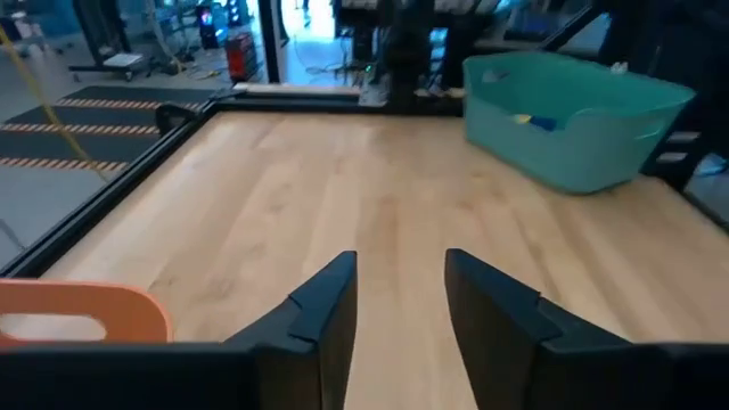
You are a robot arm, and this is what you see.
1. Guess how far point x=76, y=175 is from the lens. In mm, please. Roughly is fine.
Around 2187 millimeters.
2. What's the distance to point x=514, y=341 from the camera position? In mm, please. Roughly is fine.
Around 66 millimeters.
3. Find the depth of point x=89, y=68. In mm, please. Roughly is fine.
Around 3766 millimeters.
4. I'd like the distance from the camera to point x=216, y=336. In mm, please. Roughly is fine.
Around 301 millimeters.
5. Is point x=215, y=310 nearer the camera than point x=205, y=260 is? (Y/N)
Y.
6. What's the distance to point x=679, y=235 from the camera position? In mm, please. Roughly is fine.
Around 415 millimeters.
